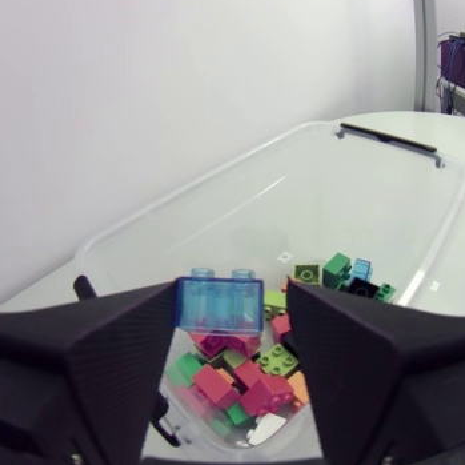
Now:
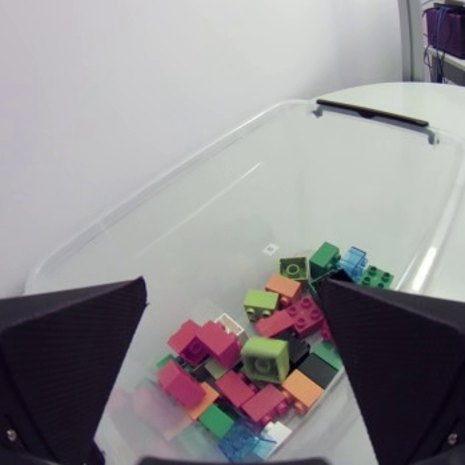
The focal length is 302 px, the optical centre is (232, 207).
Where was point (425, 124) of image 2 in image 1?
[434, 150]
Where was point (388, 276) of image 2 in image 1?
[389, 288]
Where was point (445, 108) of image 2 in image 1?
[453, 138]
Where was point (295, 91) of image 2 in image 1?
[314, 113]
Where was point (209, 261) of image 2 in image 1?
[234, 261]
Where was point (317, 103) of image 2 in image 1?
[341, 125]
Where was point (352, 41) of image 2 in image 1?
[368, 69]
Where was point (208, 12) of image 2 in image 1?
[237, 32]
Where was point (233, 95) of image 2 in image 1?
[255, 113]
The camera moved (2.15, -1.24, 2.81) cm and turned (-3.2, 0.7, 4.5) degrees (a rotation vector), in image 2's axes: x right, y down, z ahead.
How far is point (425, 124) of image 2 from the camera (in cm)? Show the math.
Same point in image 1: (434, 150)
Lens distortion: too large to triangulate
Depth by eye ≈ 19.1 cm
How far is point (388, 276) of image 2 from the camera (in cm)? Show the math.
Same point in image 1: (389, 288)
Lens distortion: too large to triangulate
Depth by eye ≈ 27.2 cm
